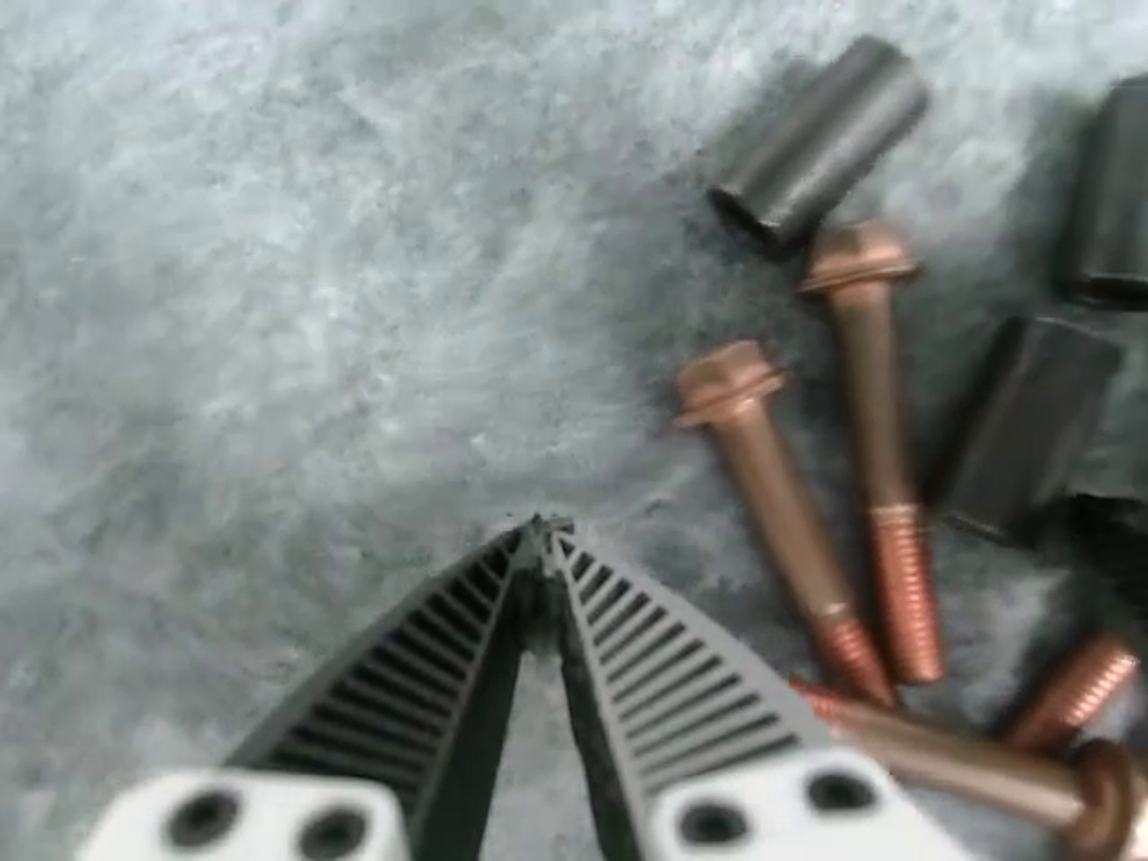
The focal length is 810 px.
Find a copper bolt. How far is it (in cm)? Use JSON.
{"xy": [858, 260], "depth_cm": 12.2}
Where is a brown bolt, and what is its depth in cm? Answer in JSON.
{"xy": [723, 386], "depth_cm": 12.4}
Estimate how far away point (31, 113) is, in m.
0.15
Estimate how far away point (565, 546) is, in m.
0.12
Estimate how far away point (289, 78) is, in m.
0.15
